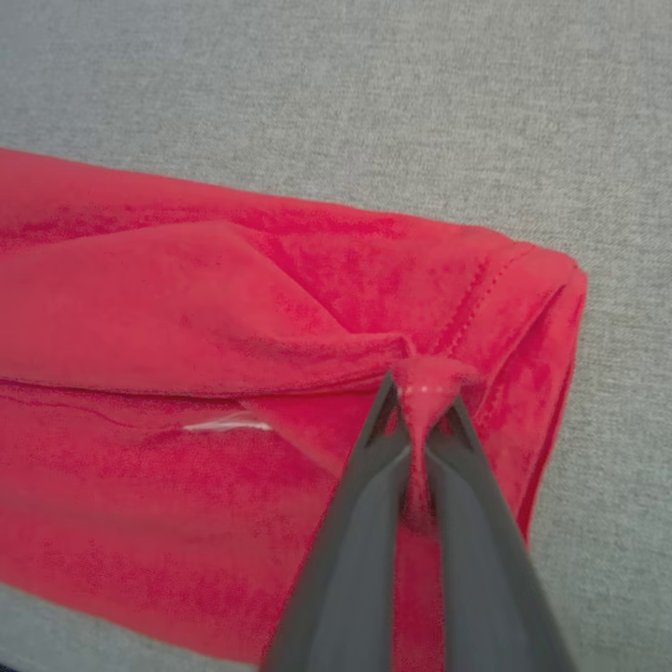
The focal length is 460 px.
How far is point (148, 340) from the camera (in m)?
0.142
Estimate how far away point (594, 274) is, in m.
0.135
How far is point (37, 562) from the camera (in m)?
0.140
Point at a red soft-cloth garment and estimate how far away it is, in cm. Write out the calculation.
Pixel: (108, 339)
Opposite edges: (125, 625), (198, 183)
Apparent size = sqrt((198 - 125)^2 + (625 - 183)^2) = 448 px
True size: about 14.1 cm
Depth = focal length * true size / apparent size = 460 * 14.1 / 448 = 14.5 cm
